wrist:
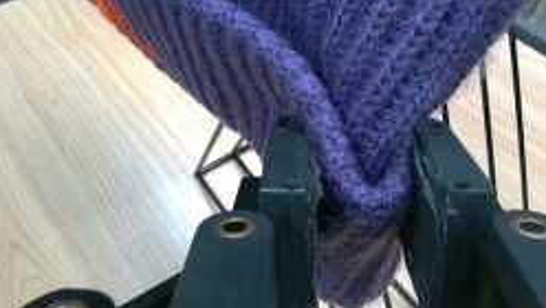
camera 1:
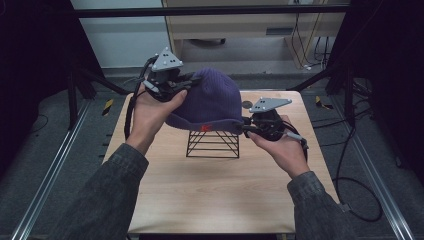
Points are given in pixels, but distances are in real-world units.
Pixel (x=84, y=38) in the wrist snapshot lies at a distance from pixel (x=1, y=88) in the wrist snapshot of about 3 in.
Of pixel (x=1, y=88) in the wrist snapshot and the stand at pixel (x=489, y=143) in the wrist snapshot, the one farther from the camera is pixel (x=1, y=88) in the wrist snapshot.
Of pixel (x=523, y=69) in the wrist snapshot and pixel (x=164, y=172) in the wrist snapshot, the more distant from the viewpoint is pixel (x=523, y=69) in the wrist snapshot.
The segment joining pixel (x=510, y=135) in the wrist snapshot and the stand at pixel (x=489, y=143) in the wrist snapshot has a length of 3 in.
